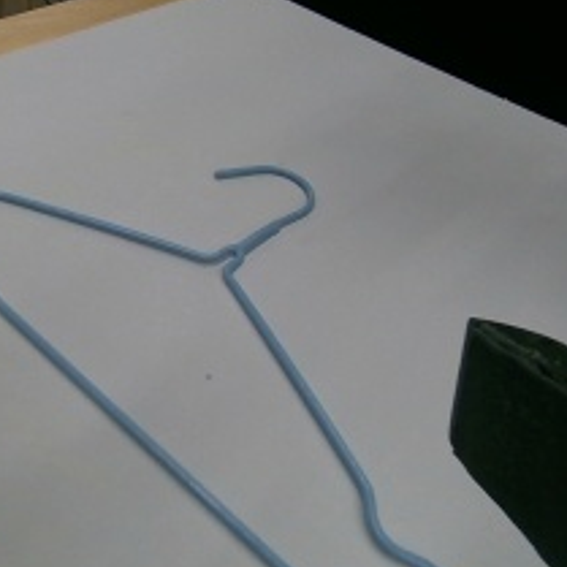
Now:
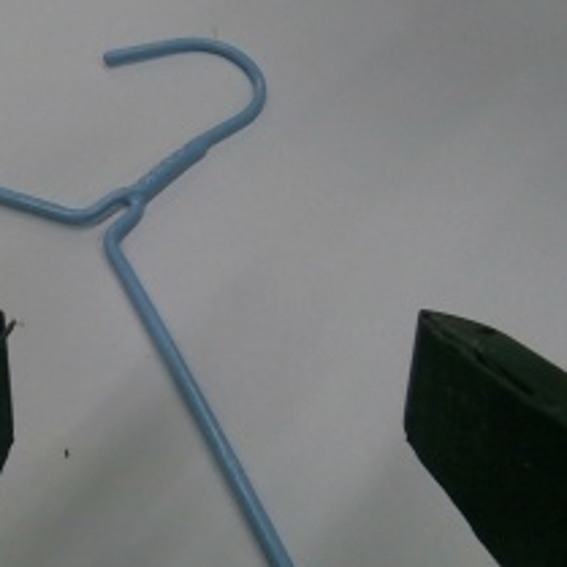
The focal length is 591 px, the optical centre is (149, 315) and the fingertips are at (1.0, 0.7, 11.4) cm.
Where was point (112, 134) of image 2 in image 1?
[222, 215]
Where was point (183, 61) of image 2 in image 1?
[262, 179]
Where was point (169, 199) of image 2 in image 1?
[260, 254]
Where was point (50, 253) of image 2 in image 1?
[190, 278]
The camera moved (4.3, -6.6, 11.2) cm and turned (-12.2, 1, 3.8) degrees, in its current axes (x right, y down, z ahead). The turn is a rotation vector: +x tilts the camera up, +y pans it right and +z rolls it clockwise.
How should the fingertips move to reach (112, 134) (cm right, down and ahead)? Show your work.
In image 1: (222, 215)
Lens distortion: small
Without the rotation = (222, 215) rotated by (12.2, -1, -3.8) degrees = (204, 74)
Parallax in x = 204 − 112 = 92 px
Pixels from centre = 204 − 149 = 55 px
Depth = (focal length × move right − pixels from centre × move ahead) ÷ parallax = (591 × 4.3 − 55 × 11.2) ÷ 92 = (2541.3 − 616) ÷ 92 = 1925.3 ÷ 92 = 20.9 cm
Right of the camera = (x − centre x) × depth ÷ focal length = (112 − 149) × 20.9 ÷ 591 = -1.3 cm
Down from the camera = (y − centre y) × depth ÷ focal length = (134 − 315) × 20.9 ÷ 591 = -6.4 cm
From the fingertips = (right, down, depth) − fingertips = (-1.3, -6.4, 20.9) − (1.0, 0.7, 11.4) = (-2.3, -7.1, 9.5) cm
If I closed now, would that point be between the fingertips? no
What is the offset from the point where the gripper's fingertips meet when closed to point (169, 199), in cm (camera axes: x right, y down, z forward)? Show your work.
In image 1: (260, 254)
Lens distortion: small
Without the rotation = (260, 254) rotated by (12.2, -1, -3.8) degrees = (246, 115)
Parallax in y = 115 − 199 = -84 px
Pixels from centre = 115 − 315 = -200 px
Depth = (focal length × move down − pixels from centre × move ahead) ÷ parallax = (591 × (-6.6) − (-200) × 11.2) ÷ (-84) = (-3900.6 − (-2240)) ÷ (-84) = -1660.6 ÷ (-84) = 19.8 cm
Right of the camera = (x − centre x) × depth ÷ focal length = (169 − 149) × 19.8 ÷ 591 = 0.7 cm
Down from the camera = (y − centre y) × depth ÷ focal length = (199 − 315) × 19.8 ÷ 591 = -3.9 cm
From the fingertips = (right, down, depth) − fingertips = (0.7, -3.9, 19.8) − (1.0, 0.7, 11.4) = (-0.3, -4.6, 8.4) cm
If I closed now, would that point be between the fingertips? no
